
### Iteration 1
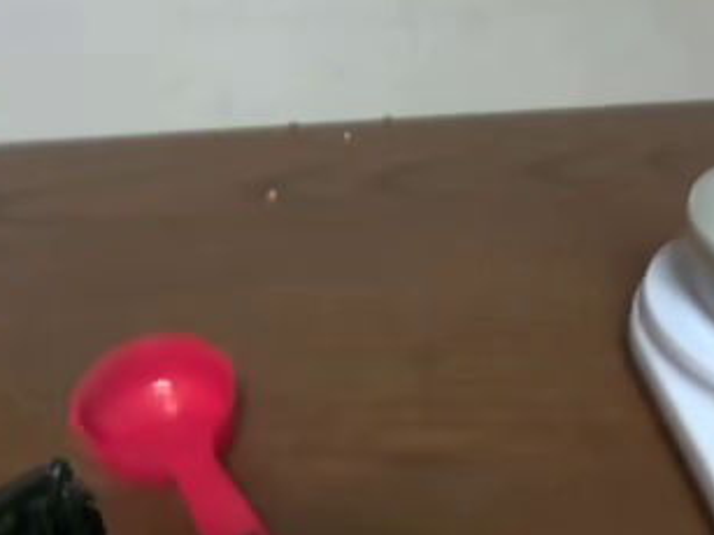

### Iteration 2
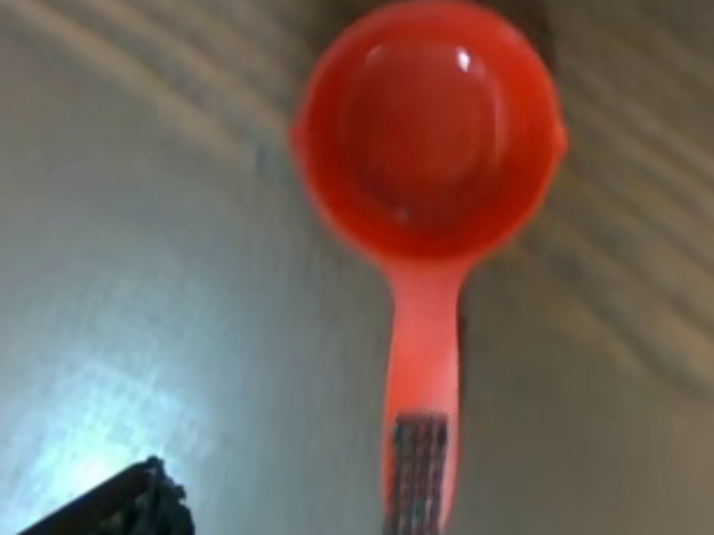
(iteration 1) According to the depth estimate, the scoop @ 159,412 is 0.355 m from the camera.
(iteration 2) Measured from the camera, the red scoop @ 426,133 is 0.204 m away.
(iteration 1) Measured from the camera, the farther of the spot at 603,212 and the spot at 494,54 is the spot at 494,54.
